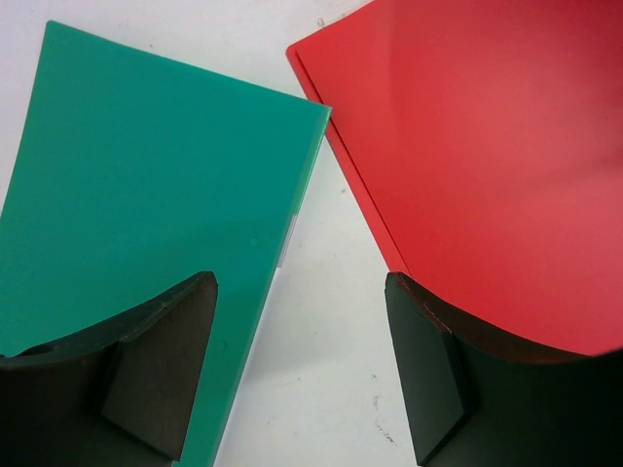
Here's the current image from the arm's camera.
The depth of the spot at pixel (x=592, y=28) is 26.7 centimeters.
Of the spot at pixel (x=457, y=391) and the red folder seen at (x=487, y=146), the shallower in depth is the spot at pixel (x=457, y=391).
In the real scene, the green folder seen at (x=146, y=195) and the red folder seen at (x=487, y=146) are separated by 26.4 centimeters, point to point.
